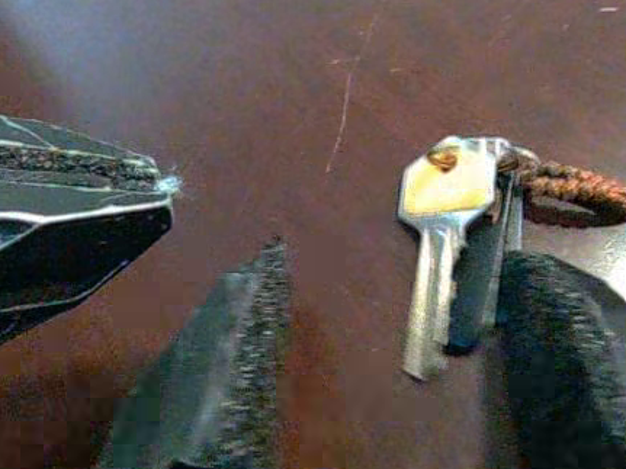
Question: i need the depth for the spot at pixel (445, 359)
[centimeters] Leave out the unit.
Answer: 11.2

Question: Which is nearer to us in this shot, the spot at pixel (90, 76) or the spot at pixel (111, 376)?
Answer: spot at pixel (111, 376)

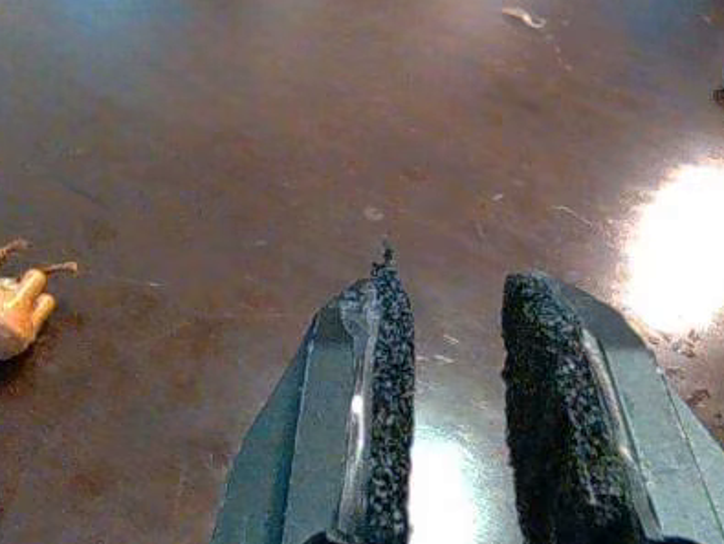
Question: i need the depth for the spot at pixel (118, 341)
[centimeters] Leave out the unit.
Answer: 17.3

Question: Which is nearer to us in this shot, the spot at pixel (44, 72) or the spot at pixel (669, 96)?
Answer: spot at pixel (44, 72)

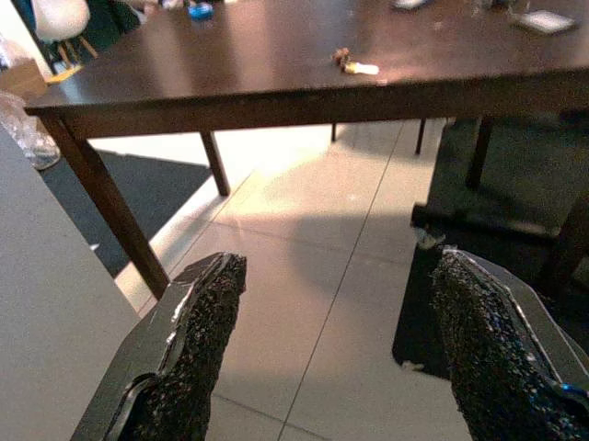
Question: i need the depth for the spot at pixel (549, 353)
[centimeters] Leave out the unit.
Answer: 6.7

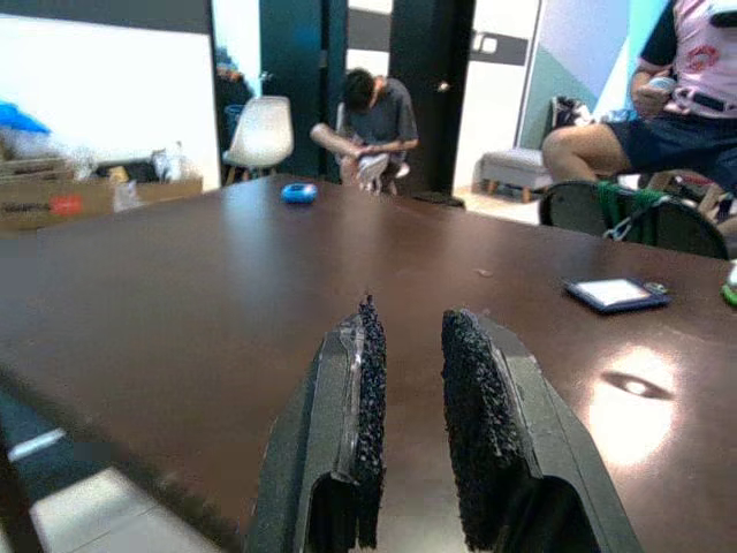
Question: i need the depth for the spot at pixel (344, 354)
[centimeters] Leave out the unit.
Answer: 8.7

